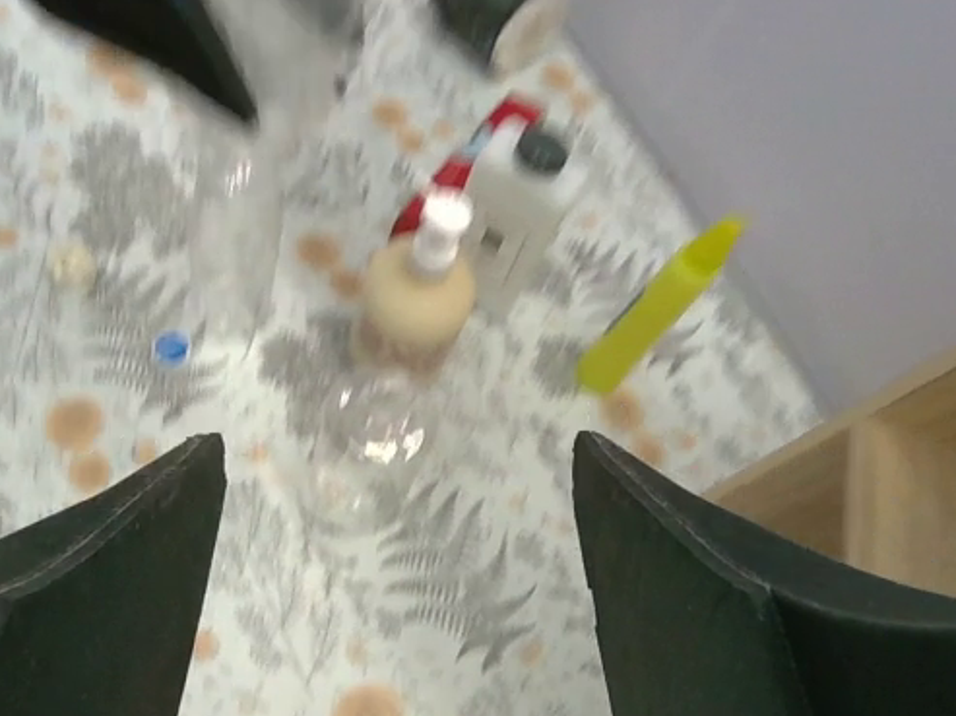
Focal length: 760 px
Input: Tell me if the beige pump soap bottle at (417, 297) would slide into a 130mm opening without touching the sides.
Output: Yes
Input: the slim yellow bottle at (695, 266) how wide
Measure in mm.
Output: About 32mm
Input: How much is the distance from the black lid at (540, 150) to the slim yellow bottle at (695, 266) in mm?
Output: About 125mm
